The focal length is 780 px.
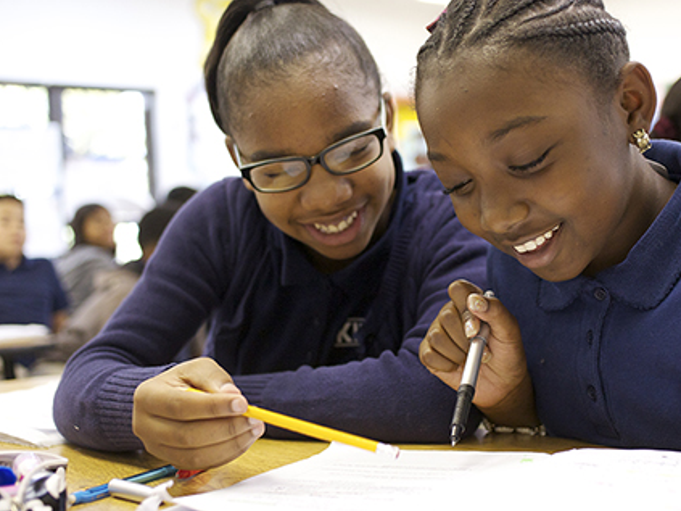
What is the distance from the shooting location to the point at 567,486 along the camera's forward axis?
593mm

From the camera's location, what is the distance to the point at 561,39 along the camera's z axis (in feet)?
2.69

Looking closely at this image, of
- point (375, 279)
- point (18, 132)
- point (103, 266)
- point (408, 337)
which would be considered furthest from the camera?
point (18, 132)

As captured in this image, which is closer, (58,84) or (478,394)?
(478,394)

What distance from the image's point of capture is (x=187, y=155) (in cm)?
700

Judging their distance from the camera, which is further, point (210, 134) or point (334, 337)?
point (210, 134)

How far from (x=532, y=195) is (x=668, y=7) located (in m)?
7.21

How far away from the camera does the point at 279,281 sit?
1284mm

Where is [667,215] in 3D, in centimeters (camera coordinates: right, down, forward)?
(38, -5, 88)

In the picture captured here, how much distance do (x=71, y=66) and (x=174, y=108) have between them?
0.88m

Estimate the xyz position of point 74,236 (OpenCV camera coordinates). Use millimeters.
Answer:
(-1873, -137, 5721)

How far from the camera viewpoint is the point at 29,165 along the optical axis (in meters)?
6.27

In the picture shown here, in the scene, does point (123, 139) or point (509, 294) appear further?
point (123, 139)

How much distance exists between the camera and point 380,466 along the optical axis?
2.59ft

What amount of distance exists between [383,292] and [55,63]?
5.94 metres

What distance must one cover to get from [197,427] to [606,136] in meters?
0.53

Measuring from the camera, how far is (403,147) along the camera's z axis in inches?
301

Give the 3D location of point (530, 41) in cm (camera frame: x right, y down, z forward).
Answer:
(20, -23, 81)

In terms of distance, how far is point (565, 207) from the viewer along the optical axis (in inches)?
32.3

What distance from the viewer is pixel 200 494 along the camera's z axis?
74 cm

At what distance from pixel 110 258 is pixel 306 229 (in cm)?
434

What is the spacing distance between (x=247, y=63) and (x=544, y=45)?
493 millimetres

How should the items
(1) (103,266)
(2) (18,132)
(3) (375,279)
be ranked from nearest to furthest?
1. (3) (375,279)
2. (1) (103,266)
3. (2) (18,132)
